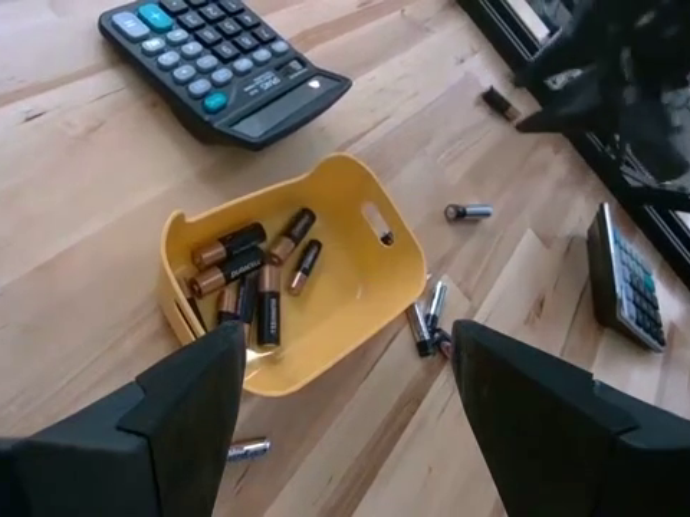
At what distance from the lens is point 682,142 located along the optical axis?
0.294 m

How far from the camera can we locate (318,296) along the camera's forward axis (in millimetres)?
318

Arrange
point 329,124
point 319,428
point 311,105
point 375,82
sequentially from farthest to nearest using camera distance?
1. point 375,82
2. point 329,124
3. point 311,105
4. point 319,428

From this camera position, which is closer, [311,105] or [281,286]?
[281,286]

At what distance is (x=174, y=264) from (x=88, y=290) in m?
0.048

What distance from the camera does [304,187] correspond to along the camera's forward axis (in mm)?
309

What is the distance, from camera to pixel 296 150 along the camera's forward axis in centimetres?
36.1

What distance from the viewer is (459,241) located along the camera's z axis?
0.427 meters

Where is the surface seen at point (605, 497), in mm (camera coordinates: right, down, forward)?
(34, 31, 62)

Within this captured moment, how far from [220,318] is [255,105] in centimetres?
14.5

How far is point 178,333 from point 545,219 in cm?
42.2

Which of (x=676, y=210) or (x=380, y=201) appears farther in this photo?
(x=676, y=210)

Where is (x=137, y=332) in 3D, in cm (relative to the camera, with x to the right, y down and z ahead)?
(-11.4, 4.1, 24.7)

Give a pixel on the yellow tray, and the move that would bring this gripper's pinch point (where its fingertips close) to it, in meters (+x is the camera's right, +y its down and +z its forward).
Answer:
[345,302], offset (-0.003, 0.011, 0.217)

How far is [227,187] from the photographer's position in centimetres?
31.4

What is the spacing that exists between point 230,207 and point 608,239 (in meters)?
0.423

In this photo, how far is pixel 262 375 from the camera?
0.886 ft

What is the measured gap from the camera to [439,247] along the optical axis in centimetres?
40.9
